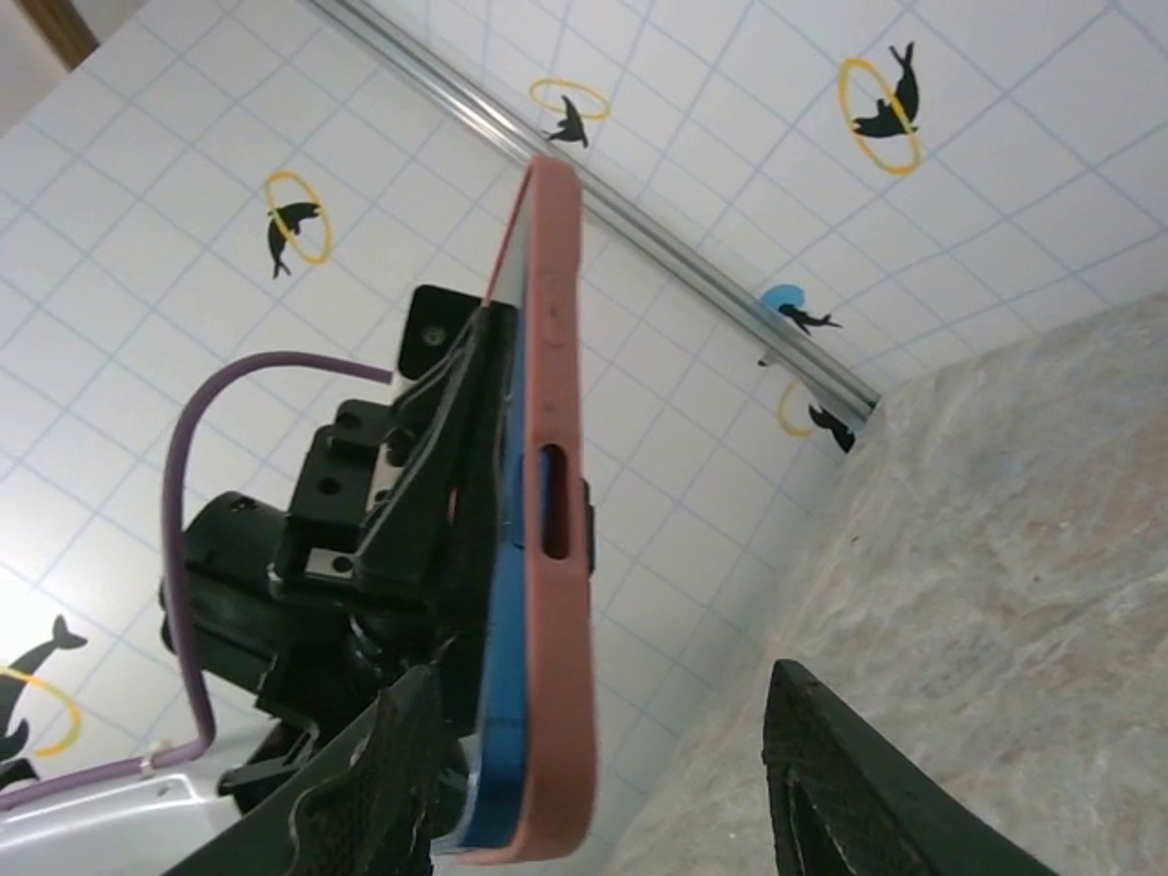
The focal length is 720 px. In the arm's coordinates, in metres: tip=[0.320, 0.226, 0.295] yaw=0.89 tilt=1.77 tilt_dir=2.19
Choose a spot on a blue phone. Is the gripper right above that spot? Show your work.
Blue phone: at (497, 730)
Going straight down, the gripper lands: below the image
Offset right in the image ≈ -0.015 m
Offset up in the image ≈ 0.004 m
Image right, in the arm's axes = (cos(yaw), sin(yaw)) = (cos(0.89), sin(0.89)) = (0.629, 0.777)
Image up, in the arm's axes = (-sin(yaw), cos(yaw)) = (-0.777, 0.629)
Move = offset right × image right + offset up × image up = -0.015 × (0.629, 0.777) + 0.004 × (-0.777, 0.629) = (-0.013, -0.009) m
Target = tip + move = (0.320, 0.226) + (-0.013, -0.009) = (0.307, 0.217) m
Distance to move = √((-0.013)² + (-0.009)²) = 0.016 m
Lined up (within 0.02 m)? 0.016 < 0.02, so yes
